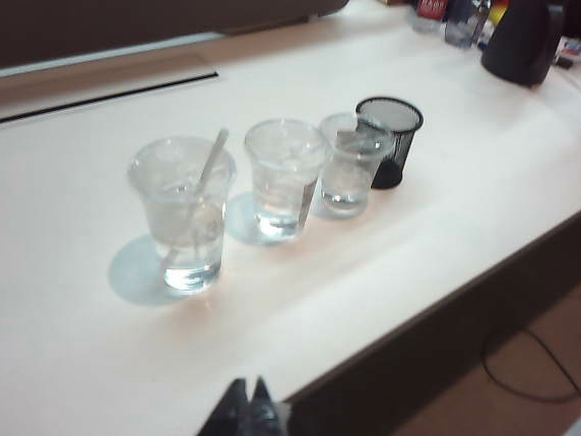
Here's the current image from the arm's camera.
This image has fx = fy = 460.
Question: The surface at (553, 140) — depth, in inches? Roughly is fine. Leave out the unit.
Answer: 32

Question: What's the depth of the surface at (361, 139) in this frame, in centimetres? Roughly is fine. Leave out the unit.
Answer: 56

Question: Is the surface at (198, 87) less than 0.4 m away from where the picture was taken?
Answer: nope

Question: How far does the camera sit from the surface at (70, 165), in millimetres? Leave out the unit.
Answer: 633

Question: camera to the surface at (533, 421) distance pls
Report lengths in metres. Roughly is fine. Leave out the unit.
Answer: 1.19

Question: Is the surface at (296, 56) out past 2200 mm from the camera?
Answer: nope

